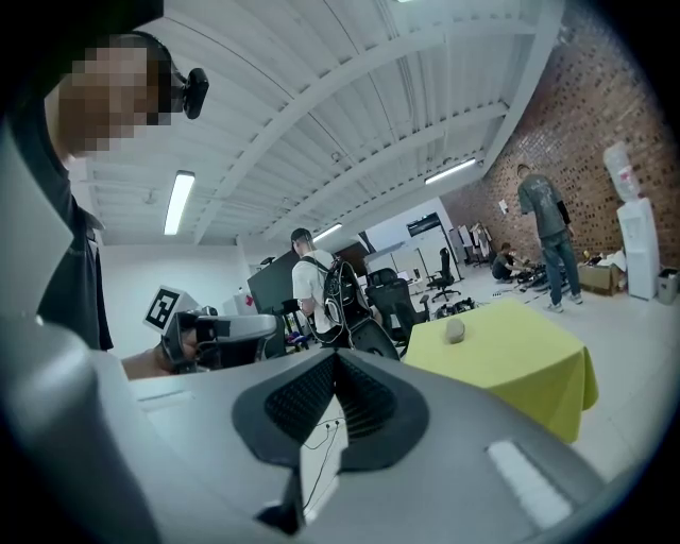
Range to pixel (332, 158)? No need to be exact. about 2.1 meters
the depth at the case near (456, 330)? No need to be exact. about 0.6 meters
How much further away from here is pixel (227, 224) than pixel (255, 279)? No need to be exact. about 0.5 meters
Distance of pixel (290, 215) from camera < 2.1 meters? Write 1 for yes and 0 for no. 0
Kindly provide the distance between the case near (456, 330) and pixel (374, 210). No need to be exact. about 4.1 meters
